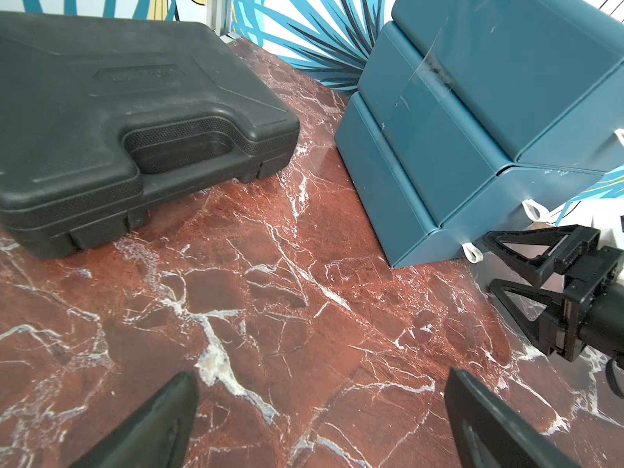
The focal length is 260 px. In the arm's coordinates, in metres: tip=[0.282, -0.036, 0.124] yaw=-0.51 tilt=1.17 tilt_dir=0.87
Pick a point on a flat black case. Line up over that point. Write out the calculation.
Flat black case: at (89, 121)
Going straight down, the gripper lands at: (251, 414)
Offset right in the image ≈ -0.148 m
Offset up in the image ≈ 0.148 m
Image right, in the arm's axes = (cos(yaw), sin(yaw)) = (cos(-0.51), sin(-0.51)) = (0.873, -0.488)
Image up, in the arm's axes = (-sin(yaw), cos(yaw)) = (0.488, 0.873)
Move = offset right × image right + offset up × image up = -0.148 × (0.873, -0.488) + 0.148 × (0.488, 0.873) = (-0.057, 0.201) m
New position = tip + move = (0.282, -0.036) + (-0.057, 0.201) = (0.225, 0.165) m
Distance to move = √((-0.057)² + 0.201²) = 0.209 m
Lined up to begin with (within 0.02 m)? 0.209 ≥ 0.02, so no
